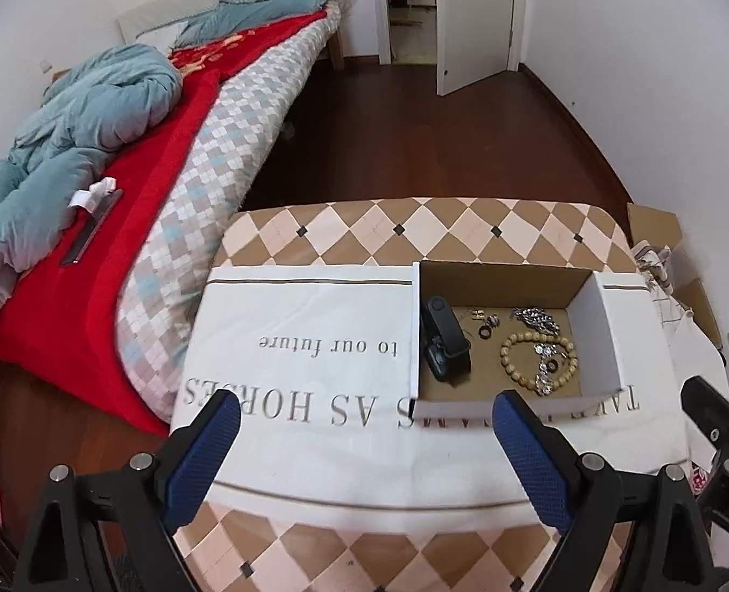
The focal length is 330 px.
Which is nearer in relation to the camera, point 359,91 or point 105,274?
point 105,274

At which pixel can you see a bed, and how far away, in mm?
[169,161], 472 mm

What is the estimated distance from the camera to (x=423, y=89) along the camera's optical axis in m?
1.543

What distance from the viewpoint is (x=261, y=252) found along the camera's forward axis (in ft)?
1.308

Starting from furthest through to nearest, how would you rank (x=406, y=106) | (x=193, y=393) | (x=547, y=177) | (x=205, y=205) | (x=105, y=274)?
(x=406, y=106) → (x=547, y=177) → (x=205, y=205) → (x=105, y=274) → (x=193, y=393)

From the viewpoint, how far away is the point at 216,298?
36.9 centimetres

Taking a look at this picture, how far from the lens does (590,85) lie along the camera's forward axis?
100.0cm

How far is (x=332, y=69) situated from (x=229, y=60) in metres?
1.230

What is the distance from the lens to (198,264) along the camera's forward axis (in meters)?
0.431

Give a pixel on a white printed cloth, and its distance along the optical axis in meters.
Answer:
(303, 348), 0.326 meters

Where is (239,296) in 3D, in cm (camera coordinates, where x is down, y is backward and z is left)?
(0.0, -36.7, 14.6)

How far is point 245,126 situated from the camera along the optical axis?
588 millimetres

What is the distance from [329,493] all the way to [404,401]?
4.24 inches

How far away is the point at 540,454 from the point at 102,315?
44.8 cm

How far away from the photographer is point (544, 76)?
1.409 metres

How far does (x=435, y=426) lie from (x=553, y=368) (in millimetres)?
132

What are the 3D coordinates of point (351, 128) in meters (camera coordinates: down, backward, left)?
(-0.748, -1.343, 0.060)

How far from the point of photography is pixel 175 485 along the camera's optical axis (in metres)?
0.062

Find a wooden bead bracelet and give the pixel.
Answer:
[511,361]

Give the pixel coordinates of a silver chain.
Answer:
[537, 318]

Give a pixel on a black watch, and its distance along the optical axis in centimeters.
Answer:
(446, 345), 26.3 centimeters

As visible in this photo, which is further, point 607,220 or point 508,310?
point 607,220

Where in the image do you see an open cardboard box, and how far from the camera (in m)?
(597, 334), 0.250 m
